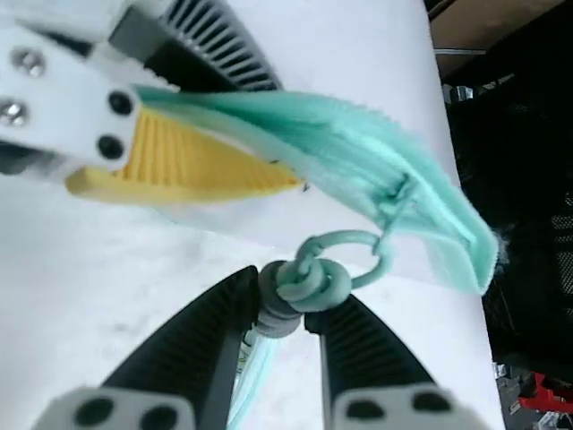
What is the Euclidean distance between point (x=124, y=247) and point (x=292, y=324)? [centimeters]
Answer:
18.2
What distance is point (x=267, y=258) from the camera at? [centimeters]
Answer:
33.2
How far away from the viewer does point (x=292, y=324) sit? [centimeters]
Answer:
13.4
